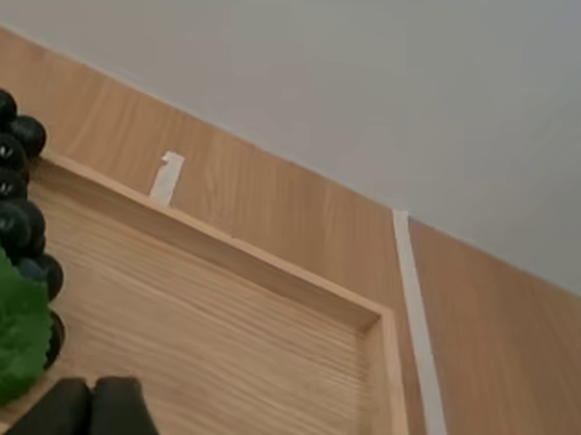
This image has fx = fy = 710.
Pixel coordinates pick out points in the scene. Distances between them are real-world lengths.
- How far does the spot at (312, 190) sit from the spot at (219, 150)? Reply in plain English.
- Roughly 6.9 centimeters.
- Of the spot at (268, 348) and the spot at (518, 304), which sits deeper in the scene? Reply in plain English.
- The spot at (518, 304), it's more distant.
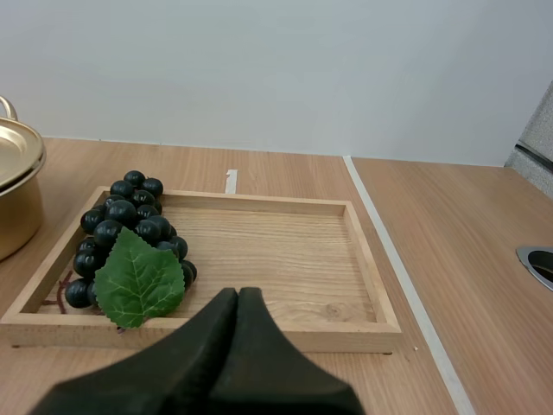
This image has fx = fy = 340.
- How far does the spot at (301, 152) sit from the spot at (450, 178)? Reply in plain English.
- Roughly 21.5 centimeters.
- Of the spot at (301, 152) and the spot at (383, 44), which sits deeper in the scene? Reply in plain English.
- The spot at (301, 152), it's more distant.
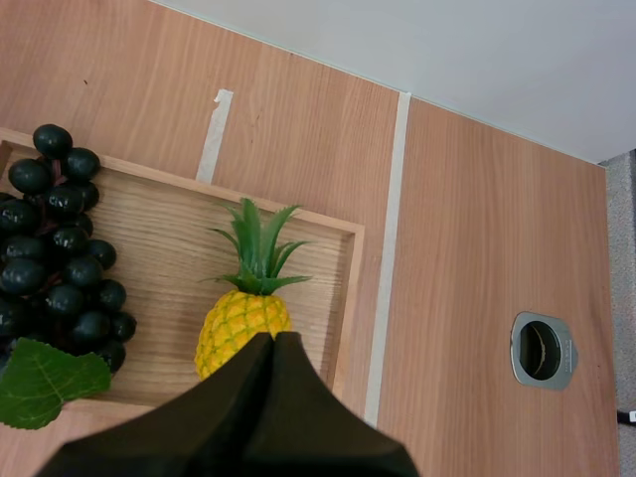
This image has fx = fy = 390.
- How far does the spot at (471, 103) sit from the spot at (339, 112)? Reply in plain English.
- Roughly 13.8 centimeters.
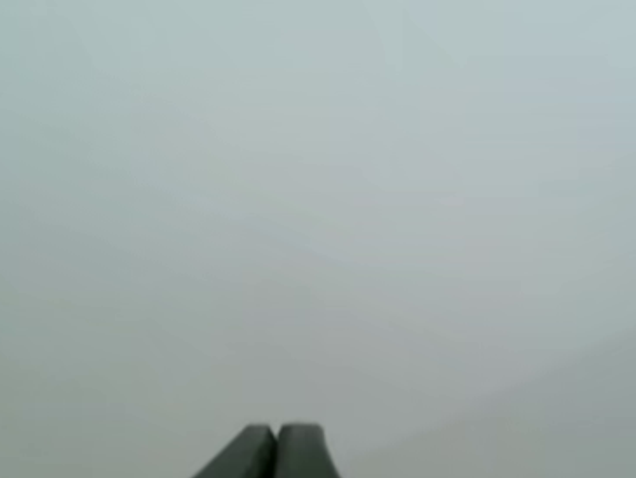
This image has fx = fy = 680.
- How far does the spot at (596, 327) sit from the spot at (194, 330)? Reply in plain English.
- Roughly 29.6 centimeters.
